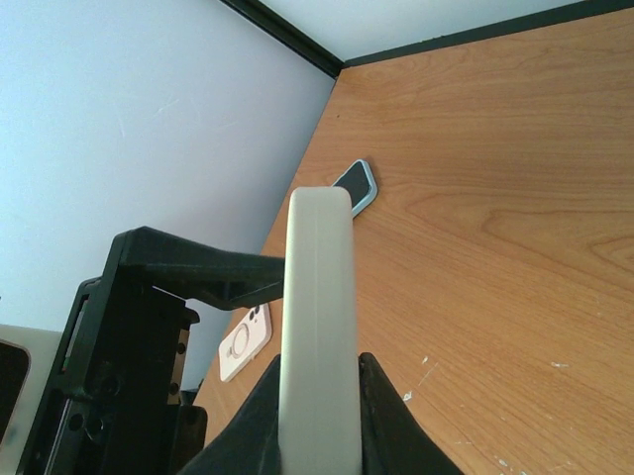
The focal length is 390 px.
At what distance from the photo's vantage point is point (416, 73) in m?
0.52

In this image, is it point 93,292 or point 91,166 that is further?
point 91,166

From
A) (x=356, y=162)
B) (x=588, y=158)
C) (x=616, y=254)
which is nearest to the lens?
(x=616, y=254)

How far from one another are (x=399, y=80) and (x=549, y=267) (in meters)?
0.35

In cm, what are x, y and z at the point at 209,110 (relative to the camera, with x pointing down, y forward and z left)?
(-22.5, 69.4, 19.2)

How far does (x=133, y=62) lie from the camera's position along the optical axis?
2.039 feet

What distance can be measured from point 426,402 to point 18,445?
0.982ft

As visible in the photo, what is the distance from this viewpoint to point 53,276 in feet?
2.11

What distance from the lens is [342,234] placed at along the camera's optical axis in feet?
0.27

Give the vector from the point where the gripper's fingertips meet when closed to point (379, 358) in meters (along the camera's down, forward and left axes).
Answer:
(0.096, 0.308, -0.064)

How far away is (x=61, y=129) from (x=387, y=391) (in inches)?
27.48

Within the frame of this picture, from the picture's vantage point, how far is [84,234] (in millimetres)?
648

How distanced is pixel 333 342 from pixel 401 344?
34.3 cm

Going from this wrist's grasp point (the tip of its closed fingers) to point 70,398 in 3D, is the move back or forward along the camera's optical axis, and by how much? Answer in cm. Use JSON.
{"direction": "forward", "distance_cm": 4.6}

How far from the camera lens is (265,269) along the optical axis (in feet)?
0.49

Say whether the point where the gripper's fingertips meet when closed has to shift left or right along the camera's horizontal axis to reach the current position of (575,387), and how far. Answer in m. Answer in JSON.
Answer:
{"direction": "right", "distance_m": 0.172}

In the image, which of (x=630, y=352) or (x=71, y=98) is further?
(x=71, y=98)

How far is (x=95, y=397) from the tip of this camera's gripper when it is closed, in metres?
0.10

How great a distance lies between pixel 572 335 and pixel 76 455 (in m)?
0.30

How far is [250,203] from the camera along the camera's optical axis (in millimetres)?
771

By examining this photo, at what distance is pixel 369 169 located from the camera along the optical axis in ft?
1.70

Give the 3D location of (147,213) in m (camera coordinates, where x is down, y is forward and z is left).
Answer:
(-0.040, 0.686, 0.301)

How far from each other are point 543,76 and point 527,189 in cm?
11.4

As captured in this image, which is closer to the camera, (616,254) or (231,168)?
(616,254)

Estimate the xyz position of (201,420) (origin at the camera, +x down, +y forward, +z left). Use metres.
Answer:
(0.087, 0.181, 0.054)

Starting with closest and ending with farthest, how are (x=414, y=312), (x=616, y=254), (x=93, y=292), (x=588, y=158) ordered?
(x=93, y=292)
(x=616, y=254)
(x=588, y=158)
(x=414, y=312)

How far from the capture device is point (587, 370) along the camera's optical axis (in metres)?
0.26
